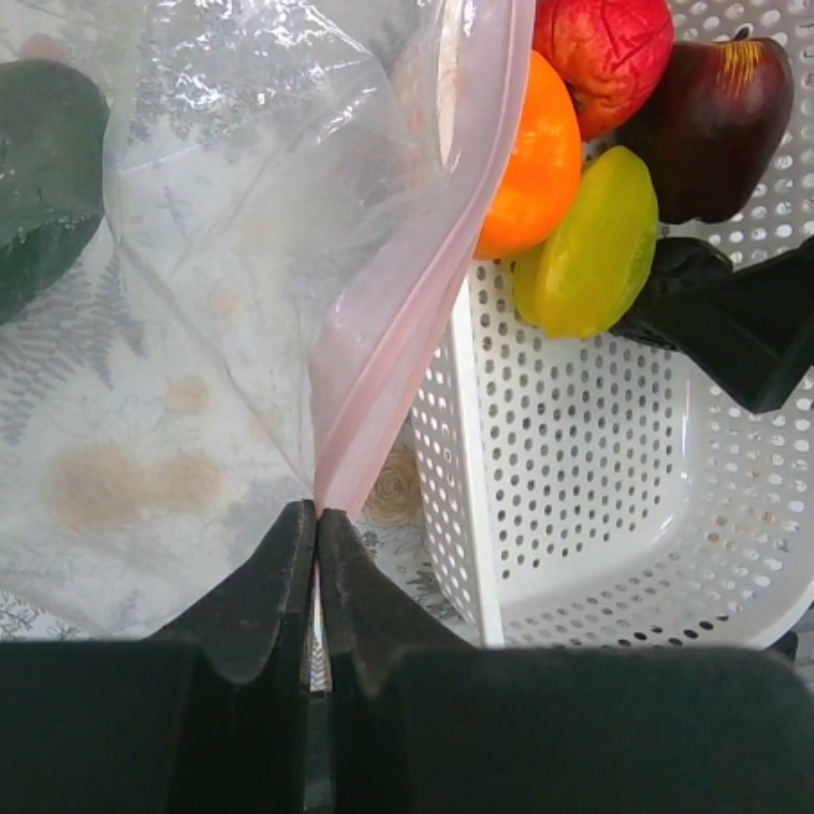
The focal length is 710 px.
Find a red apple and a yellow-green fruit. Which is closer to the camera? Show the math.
Red apple: pixel (610, 45), depth: about 28.8 cm
Yellow-green fruit: pixel (577, 283), depth: about 32.5 cm
Depths: 28.8 < 32.5
Closer: red apple
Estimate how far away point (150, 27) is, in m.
0.278
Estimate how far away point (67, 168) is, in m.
0.241
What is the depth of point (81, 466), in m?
0.299
